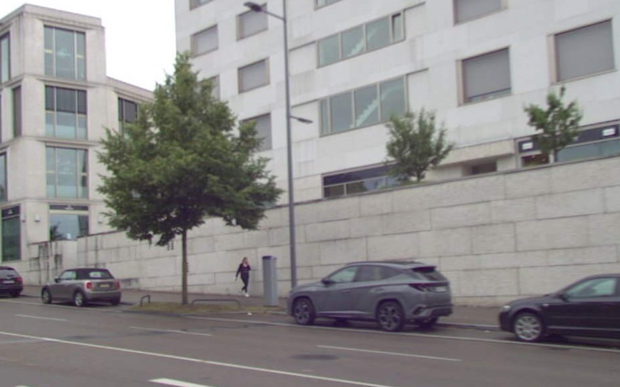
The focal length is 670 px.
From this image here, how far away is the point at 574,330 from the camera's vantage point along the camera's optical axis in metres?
13.1

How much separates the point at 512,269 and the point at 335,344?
1000 centimetres

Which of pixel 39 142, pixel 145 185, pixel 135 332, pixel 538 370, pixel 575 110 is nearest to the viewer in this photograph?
pixel 538 370

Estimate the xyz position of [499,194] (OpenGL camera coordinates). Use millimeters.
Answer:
(6181, -49, -22088)

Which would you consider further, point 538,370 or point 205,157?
point 205,157

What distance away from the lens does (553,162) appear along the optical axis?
25983 millimetres

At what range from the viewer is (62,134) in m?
44.2

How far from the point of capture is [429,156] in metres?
24.6

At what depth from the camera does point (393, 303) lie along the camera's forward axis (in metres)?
15.8

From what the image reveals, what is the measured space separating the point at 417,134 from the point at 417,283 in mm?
10648

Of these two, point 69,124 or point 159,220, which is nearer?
point 159,220

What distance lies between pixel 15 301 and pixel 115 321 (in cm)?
1189

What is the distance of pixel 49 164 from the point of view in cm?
4487

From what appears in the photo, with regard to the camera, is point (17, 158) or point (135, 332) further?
point (17, 158)

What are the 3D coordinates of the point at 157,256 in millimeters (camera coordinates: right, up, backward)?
(-7676, -3090, -33060)

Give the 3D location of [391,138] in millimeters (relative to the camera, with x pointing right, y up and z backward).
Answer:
(3676, 2405, -30646)

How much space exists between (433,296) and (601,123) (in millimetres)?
13286

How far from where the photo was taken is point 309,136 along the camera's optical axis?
111ft

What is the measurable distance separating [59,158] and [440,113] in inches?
1159

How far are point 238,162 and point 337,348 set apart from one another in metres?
10.5

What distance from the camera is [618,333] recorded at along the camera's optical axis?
12611mm

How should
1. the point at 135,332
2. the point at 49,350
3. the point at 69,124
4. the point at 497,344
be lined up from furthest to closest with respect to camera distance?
1. the point at 69,124
2. the point at 135,332
3. the point at 497,344
4. the point at 49,350

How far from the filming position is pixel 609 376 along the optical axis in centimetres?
961
